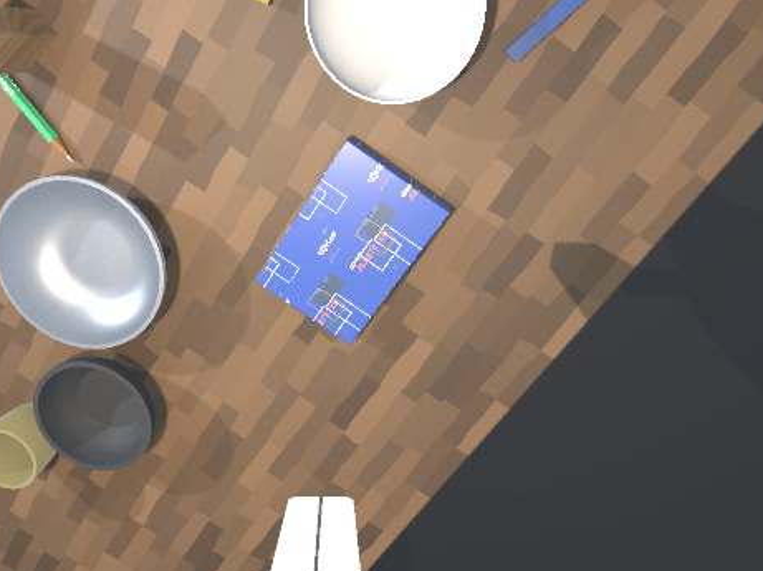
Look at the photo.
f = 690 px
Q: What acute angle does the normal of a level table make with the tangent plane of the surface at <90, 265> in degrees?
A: 90
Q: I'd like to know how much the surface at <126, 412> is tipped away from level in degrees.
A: 0
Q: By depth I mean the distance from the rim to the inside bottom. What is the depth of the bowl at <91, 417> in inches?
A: 1.2
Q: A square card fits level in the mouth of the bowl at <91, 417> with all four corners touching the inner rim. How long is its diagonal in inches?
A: 3.3
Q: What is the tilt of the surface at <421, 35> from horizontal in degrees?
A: 0
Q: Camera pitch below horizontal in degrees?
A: 70
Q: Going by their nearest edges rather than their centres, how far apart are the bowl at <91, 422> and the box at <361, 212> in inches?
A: 4.7
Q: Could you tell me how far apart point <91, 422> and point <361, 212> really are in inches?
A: 11.0
